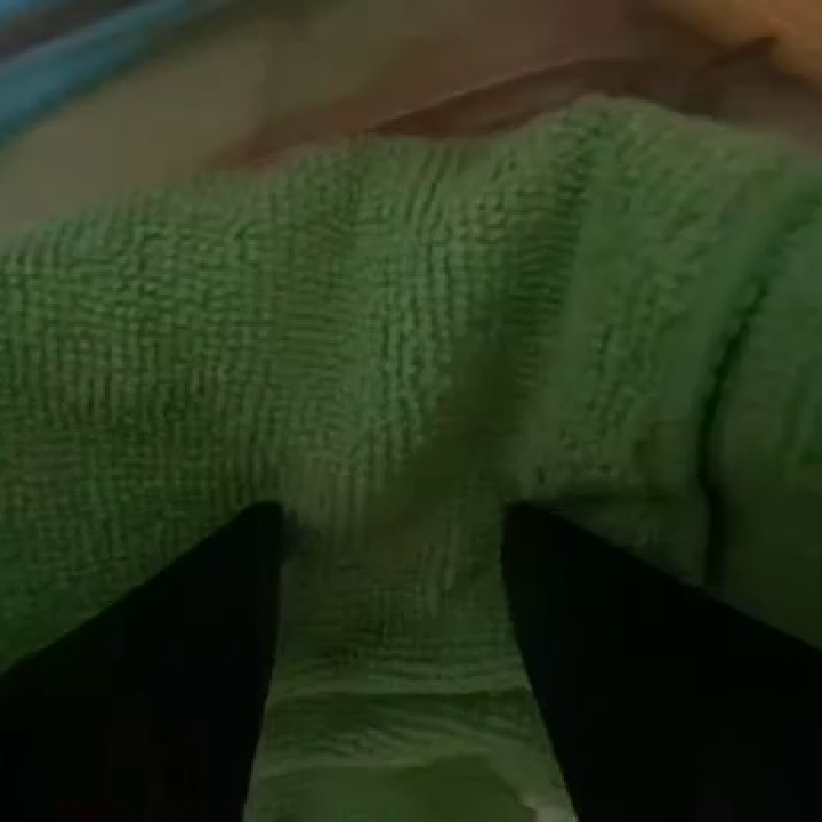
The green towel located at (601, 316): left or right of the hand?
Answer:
From what I can see, right.
